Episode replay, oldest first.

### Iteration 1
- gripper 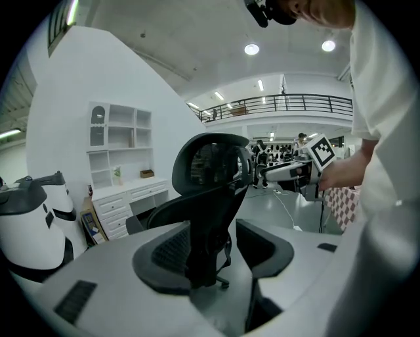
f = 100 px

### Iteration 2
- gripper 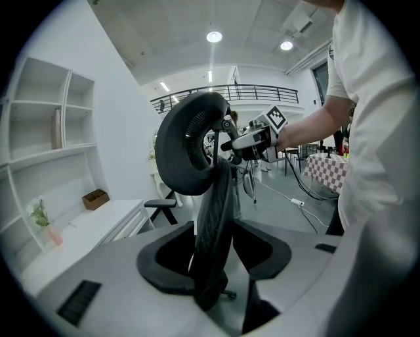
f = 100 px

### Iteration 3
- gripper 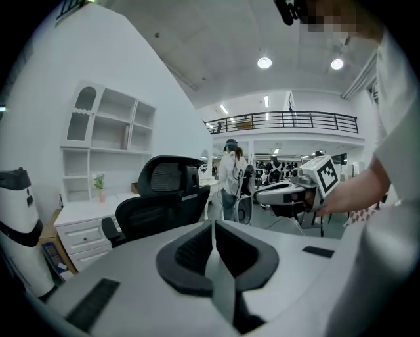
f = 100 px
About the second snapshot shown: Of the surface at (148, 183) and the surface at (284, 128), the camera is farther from the surface at (148, 183).
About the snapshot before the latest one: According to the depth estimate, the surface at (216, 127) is 0.22m from the camera.
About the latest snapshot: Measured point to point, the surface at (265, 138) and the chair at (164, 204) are 4.63m apart.
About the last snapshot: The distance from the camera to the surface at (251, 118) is 4.34m.
